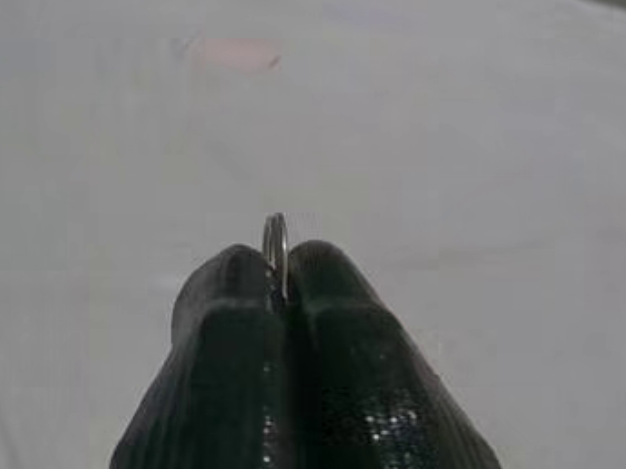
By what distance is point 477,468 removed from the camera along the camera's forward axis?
66 mm

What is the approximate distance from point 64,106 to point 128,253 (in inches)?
3.37

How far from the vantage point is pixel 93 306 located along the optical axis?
0.563 feet

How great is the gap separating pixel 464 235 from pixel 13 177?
0.475 ft

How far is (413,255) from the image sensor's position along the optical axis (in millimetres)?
232

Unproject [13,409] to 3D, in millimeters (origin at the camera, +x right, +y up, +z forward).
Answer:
(-60, -35, 141)

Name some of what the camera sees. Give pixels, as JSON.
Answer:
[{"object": "thin metal ring", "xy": [272, 237]}]

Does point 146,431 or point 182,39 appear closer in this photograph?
point 146,431

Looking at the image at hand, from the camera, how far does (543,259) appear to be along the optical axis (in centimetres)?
25.2

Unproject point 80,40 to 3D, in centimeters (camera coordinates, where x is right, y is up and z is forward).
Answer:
(-9.7, 8.2, 29.9)

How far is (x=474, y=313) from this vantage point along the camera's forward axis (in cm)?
21.5

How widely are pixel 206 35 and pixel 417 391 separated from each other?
30.2cm

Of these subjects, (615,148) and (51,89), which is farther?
(615,148)

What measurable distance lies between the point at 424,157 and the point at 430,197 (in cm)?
3.1

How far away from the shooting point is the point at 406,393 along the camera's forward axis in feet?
0.220

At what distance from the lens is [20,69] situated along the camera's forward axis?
0.263m

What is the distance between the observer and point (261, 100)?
29.8 centimetres

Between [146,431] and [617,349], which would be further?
[617,349]
